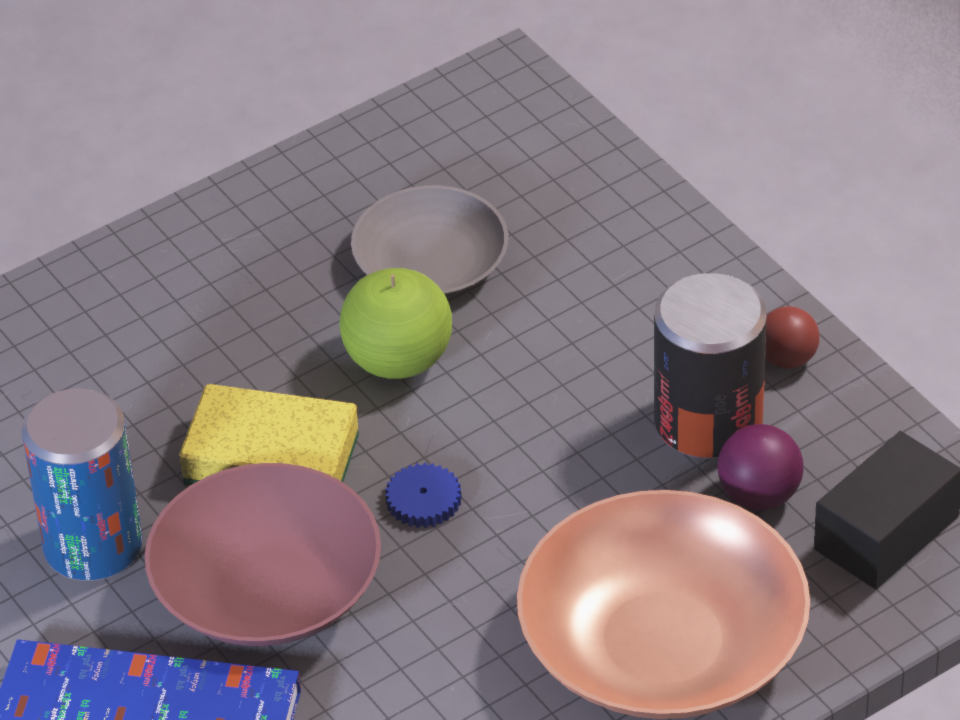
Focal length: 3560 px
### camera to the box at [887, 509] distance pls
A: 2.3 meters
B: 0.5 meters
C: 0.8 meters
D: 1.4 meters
A

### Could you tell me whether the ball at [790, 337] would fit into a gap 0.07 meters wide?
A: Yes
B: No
A

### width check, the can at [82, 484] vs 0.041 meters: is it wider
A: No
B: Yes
B

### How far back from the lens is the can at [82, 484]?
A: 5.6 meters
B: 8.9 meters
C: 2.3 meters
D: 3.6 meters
C

